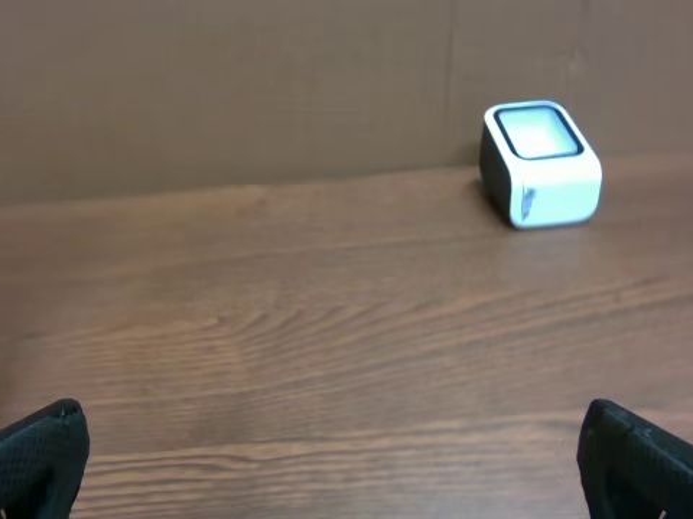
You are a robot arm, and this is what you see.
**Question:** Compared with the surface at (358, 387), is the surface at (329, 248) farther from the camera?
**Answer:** Yes

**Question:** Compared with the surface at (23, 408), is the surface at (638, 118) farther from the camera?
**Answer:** Yes

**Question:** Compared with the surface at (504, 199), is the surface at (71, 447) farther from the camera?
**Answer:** No

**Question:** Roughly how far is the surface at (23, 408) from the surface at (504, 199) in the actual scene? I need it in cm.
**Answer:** Measured point to point, the surface at (23, 408) and the surface at (504, 199) are 44.5 cm apart.

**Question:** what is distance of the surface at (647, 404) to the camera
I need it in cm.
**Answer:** The estimated depth of the surface at (647, 404) from the camera is 30.4 cm.

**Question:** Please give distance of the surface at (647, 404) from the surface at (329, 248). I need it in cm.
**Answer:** The surface at (647, 404) and the surface at (329, 248) are 28.2 cm apart.

